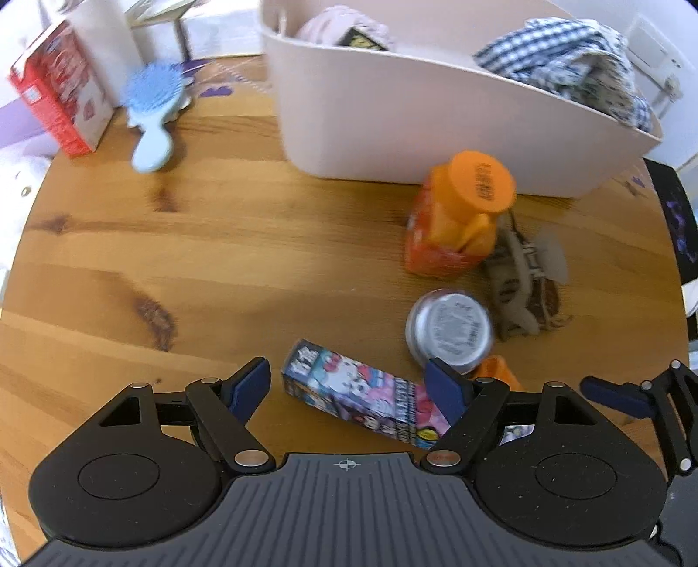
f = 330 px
The white bin @ (x=436, y=109) has a depth from the camera of 14 cm.
The range from the camera to the surface at (x=506, y=85) is 11 cm.
Along the camera's viewing axis, the checked cloth @ (x=567, y=83) is 11 cm out.
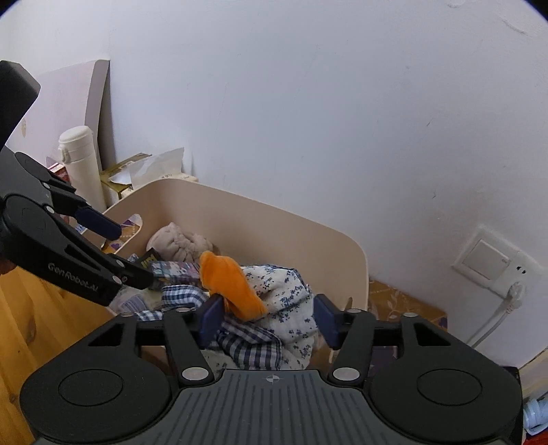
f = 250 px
The orange cloth @ (x=229, y=284) has a depth from the camera of 15 cm.
The range from the camera to the white flask @ (x=81, y=164) is 31 cm.
Along the camera's viewing axis, the beige bin @ (x=260, y=219) is 31 cm out.
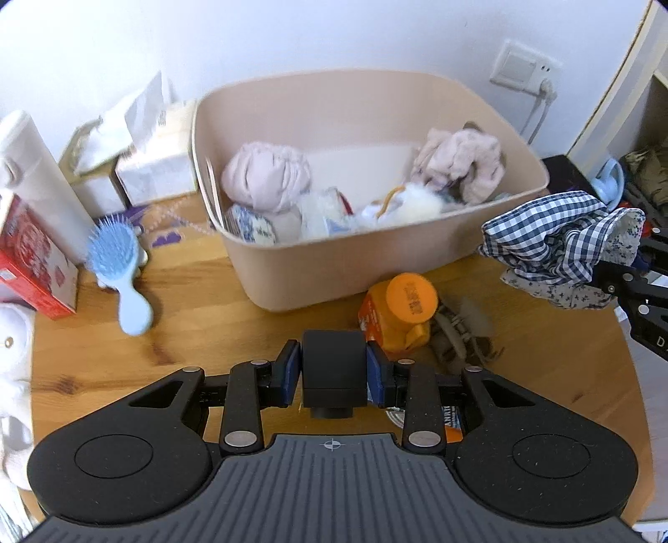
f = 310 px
The surface at (x=332, y=104) has a depth from the camera of 31 cm.
The range from the camera to the blue hairbrush @ (x=121, y=267) is 25 cm.
Along the camera's viewing axis, the beige bin @ (x=317, y=267) is 19 cm out.
